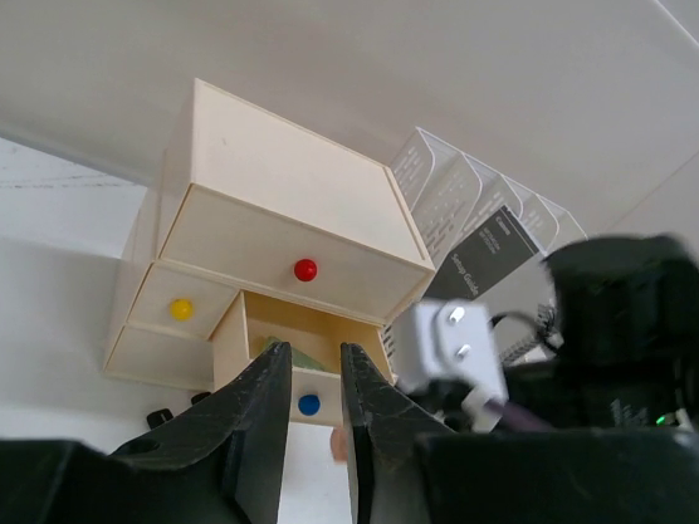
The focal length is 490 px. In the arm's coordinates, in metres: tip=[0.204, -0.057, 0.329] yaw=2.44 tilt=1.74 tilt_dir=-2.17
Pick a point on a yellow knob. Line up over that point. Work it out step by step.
Yellow knob: pixel (180, 311)
Where the gripper would land: below the image
Offset right in the image ≈ -0.020 m
Offset up in the image ≈ 0.206 m
Image right, in the arm's axes = (cos(yaw), sin(yaw)) = (cos(2.44), sin(2.44)) = (-0.764, 0.645)
Image up, in the arm's axes = (-sin(yaw), cos(yaw)) = (-0.645, -0.764)
Move = offset right * image right + offset up * image up = -0.020 * (-0.764, 0.645) + 0.206 * (-0.645, -0.764) = (-0.118, -0.170) m
Target = tip + move = (0.204, -0.057) + (-0.118, -0.170) = (0.086, -0.227) m
Distance to move = sqrt((-0.118)^2 + (-0.170)^2) = 0.207 m
Already lined up (within 0.02 m)? 0.207 >= 0.02, so no
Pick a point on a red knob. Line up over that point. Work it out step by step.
Red knob: pixel (304, 270)
Where the gripper would land: below the image
Offset right in the image ≈ 0.055 m
Offset up in the image ≈ 0.220 m
Image right, in the arm's axes = (cos(yaw), sin(yaw)) = (cos(2.44), sin(2.44)) = (-0.764, 0.645)
Image up, in the arm's axes = (-sin(yaw), cos(yaw)) = (-0.645, -0.764)
Move = offset right * image right + offset up * image up = 0.055 * (-0.764, 0.645) + 0.220 * (-0.645, -0.764) = (-0.184, -0.133) m
Target = tip + move = (0.204, -0.057) + (-0.184, -0.133) = (0.020, -0.190) m
Distance to move = sqrt((-0.184)^2 + (-0.133)^2) = 0.227 m
Already lined up (within 0.02 m)? 0.227 >= 0.02, so no
